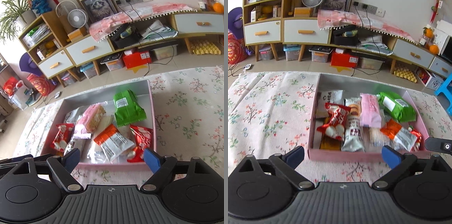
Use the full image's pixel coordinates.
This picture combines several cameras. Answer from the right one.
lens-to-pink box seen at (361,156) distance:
19.0 cm
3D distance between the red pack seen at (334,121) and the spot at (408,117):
16.8 cm
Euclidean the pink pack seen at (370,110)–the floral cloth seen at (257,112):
23.9 cm
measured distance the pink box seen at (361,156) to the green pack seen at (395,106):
14.7 cm
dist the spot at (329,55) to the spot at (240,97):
93.1 cm
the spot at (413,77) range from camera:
117.1 cm
